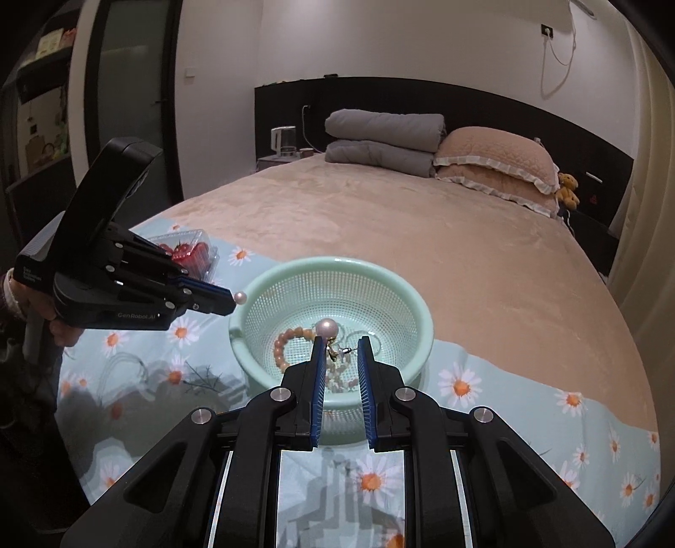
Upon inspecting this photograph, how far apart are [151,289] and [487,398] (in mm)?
340

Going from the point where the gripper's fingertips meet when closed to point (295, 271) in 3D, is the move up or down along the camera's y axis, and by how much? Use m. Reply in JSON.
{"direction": "up", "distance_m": 0.049}

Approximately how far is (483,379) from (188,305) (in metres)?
0.320

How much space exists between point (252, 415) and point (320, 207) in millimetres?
683

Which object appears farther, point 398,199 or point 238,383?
point 398,199

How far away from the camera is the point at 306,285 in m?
0.348

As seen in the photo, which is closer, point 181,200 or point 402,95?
point 402,95

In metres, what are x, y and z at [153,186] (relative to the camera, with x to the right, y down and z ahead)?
(-1.318, -0.678, 1.448)

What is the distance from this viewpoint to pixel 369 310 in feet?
1.152

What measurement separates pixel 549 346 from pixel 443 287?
218 millimetres

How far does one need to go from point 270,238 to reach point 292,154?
57.06 inches

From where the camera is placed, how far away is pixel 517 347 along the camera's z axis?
12.14 inches

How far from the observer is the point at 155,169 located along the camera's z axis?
1.408 meters

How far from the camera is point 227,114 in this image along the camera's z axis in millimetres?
1723

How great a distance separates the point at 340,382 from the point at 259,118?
2419 millimetres

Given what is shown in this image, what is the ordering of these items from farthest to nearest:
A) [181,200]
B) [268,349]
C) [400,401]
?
[181,200] → [268,349] → [400,401]

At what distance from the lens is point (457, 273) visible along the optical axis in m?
0.464

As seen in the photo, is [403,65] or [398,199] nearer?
[398,199]

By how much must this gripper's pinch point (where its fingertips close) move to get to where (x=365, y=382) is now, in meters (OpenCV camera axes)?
(0.010, 0.000, -0.040)

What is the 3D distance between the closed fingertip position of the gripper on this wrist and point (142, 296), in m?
0.125

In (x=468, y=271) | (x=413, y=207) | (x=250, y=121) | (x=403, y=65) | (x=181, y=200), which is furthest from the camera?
(x=250, y=121)

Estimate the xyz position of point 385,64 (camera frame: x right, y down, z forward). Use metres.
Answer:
(0.340, -1.483, 1.297)

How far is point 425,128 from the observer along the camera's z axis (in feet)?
3.531

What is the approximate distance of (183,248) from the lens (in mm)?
389

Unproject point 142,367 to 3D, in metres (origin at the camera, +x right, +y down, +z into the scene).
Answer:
(-0.254, 0.114, 0.258)

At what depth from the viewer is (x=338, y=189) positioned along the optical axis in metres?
0.859

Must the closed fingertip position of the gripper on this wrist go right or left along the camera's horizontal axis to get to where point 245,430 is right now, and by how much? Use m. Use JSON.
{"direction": "left", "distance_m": 0.026}
